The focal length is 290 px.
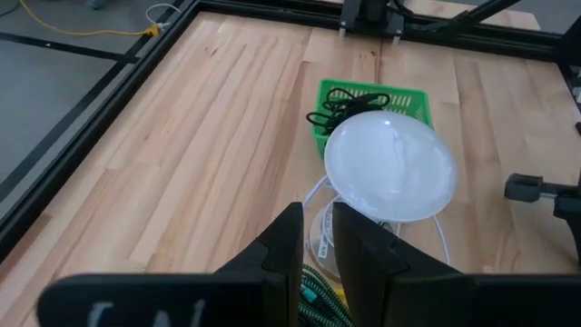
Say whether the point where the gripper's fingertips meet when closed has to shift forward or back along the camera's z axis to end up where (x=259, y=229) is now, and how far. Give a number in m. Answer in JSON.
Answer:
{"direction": "forward", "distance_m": 0.244}

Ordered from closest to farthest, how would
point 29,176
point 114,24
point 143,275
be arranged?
1. point 143,275
2. point 29,176
3. point 114,24

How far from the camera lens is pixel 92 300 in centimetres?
3.6

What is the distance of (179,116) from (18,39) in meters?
2.386

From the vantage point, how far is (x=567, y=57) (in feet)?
1.784

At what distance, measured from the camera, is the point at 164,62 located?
1.732 feet

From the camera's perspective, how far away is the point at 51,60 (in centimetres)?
185.6

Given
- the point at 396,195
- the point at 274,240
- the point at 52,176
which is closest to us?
the point at 274,240

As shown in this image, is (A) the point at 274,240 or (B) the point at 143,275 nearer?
(B) the point at 143,275

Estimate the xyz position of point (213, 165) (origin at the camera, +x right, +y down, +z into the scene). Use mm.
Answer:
(-108, -1, 404)

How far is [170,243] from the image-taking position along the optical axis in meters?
0.340

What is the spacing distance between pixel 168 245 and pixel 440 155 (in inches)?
11.75

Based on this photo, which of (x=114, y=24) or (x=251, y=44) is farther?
(x=114, y=24)

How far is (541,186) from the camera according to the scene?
340 millimetres

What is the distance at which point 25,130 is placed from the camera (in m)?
1.529

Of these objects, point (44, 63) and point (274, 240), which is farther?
point (44, 63)

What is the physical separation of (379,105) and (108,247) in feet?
1.245

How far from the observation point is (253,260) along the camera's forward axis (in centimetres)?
6.4

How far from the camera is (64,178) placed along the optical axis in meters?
0.380

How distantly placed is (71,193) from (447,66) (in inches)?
25.09

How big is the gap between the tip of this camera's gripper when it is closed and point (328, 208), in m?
0.239

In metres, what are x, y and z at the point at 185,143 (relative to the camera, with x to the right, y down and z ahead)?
(-0.155, -0.034, 0.425)

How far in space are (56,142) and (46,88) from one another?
18.39 inches

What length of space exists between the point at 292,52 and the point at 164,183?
33.7 centimetres

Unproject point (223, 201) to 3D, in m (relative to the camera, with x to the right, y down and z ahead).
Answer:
(-0.088, 0.044, 0.374)

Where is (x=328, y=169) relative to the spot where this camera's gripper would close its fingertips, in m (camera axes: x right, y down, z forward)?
(0.015, -0.017, 0.101)

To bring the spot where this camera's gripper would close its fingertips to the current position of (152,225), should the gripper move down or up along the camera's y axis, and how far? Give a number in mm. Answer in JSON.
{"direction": "down", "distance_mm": 52}
